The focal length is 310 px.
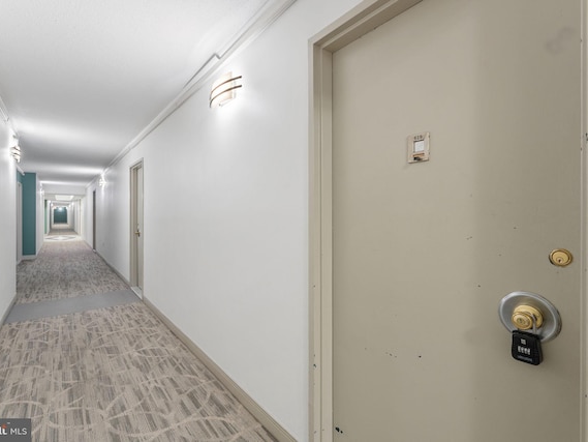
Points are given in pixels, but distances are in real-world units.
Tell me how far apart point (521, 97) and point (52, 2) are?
255 cm

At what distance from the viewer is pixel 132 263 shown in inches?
219

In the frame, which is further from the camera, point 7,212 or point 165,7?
point 7,212

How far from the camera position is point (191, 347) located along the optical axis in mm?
3038

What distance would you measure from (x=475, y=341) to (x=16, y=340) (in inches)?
169

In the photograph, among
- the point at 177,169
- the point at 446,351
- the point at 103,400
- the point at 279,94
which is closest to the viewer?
the point at 446,351

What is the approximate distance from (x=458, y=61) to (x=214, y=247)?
213 cm

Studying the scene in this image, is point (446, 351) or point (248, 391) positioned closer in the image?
point (446, 351)

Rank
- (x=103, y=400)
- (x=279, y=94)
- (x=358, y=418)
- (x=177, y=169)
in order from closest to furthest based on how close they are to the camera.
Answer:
1. (x=358, y=418)
2. (x=279, y=94)
3. (x=103, y=400)
4. (x=177, y=169)

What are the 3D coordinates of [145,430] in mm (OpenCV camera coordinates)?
(-937, 1314, 1911)

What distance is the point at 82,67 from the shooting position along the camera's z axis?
2711mm

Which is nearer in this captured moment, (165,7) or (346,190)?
(346,190)

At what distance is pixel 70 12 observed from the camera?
1952 millimetres

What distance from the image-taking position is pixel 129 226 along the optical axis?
5622 mm

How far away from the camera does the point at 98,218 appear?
9.77m

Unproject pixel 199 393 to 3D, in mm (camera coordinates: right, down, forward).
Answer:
(-718, 1315, 2319)

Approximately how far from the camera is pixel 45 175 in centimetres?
1020

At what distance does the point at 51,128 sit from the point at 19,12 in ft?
11.0

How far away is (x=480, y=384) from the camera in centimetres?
104

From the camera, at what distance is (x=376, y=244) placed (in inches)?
53.5

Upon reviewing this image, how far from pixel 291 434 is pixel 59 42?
10.4ft

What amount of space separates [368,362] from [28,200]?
1115 cm

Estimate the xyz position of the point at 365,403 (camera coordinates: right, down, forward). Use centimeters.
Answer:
(33, 84, 141)
